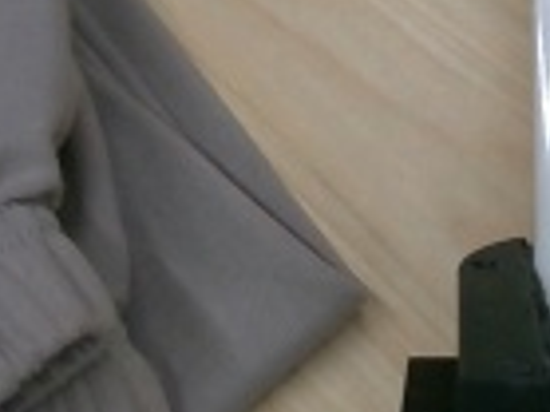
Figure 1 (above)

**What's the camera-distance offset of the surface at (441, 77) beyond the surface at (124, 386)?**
About 3.9 cm

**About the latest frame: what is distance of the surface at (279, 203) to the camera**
About 19.7 cm

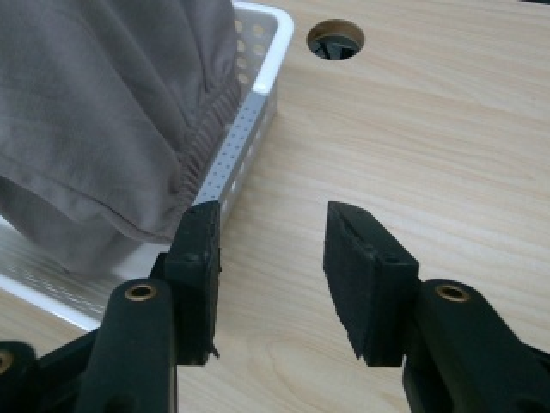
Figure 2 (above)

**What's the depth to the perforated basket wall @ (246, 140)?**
About 19.5 cm

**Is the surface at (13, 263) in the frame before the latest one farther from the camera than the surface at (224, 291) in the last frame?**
Nope

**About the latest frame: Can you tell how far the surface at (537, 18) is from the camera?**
About 33.2 cm

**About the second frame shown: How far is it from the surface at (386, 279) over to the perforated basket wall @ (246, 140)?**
About 13.5 cm

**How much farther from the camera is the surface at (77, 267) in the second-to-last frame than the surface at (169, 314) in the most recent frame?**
9.2 cm

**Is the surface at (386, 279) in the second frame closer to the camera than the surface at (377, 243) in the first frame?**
Yep

